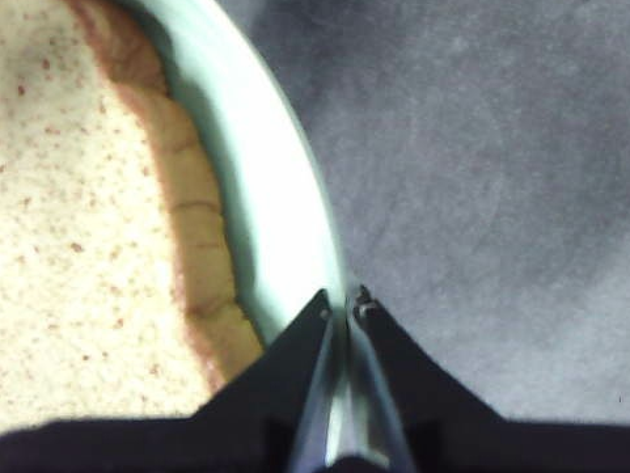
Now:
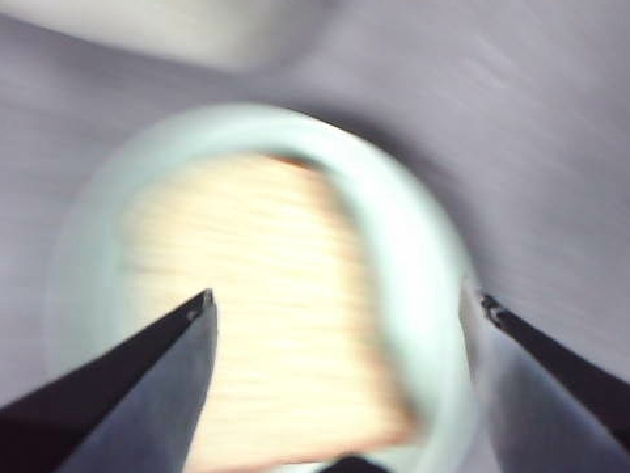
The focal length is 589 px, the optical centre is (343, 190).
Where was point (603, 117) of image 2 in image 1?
out of view
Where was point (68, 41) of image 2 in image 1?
out of view
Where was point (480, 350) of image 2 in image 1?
on the gripper
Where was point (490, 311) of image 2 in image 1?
on the gripper
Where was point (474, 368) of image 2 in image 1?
on the gripper
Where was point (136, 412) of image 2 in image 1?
on the gripper
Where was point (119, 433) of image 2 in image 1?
on the gripper
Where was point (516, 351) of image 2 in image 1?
on the gripper
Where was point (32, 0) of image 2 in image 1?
out of view
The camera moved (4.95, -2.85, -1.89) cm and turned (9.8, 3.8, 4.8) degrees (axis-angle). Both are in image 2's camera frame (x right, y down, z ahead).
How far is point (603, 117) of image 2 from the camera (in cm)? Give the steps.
Same point in image 1: out of view, so can't triangulate
Depth by eye: about 26.6 cm
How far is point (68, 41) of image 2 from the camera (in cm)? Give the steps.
Same point in image 1: out of view, so can't triangulate
Depth by eye: about 37.4 cm
